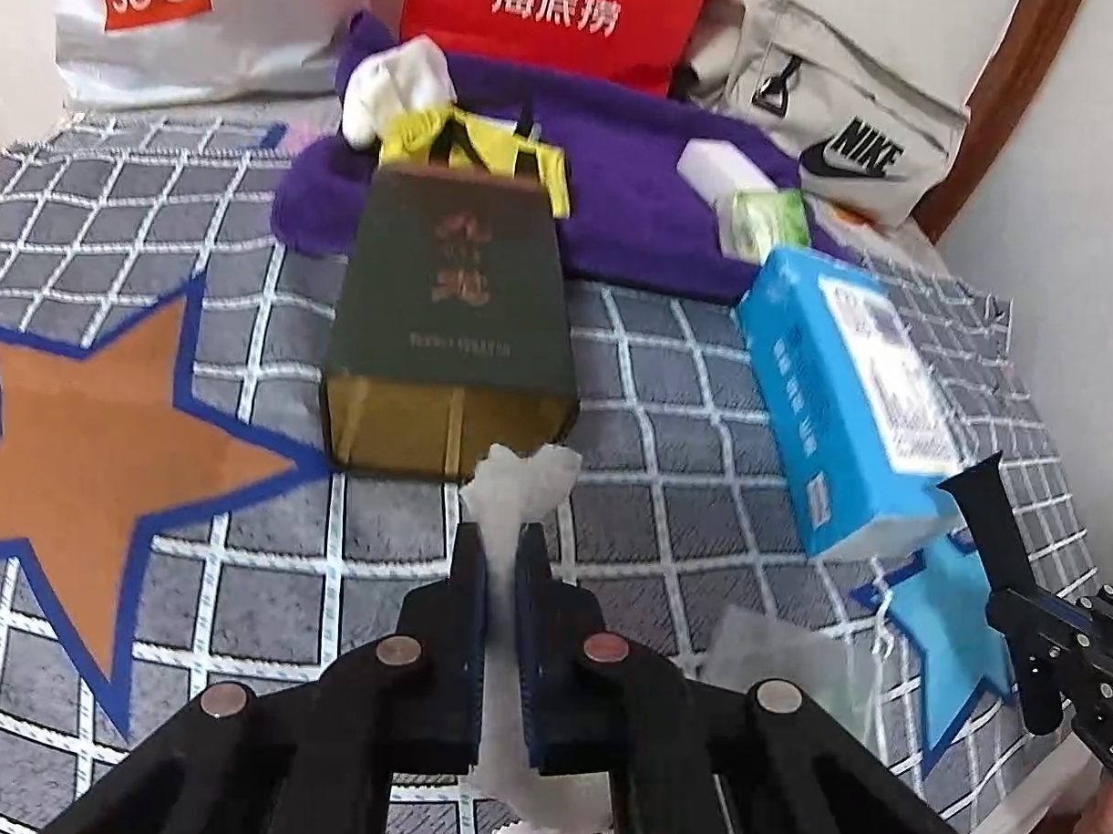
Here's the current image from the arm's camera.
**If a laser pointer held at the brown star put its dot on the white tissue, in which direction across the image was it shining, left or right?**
right

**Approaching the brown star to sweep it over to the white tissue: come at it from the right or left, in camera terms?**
left

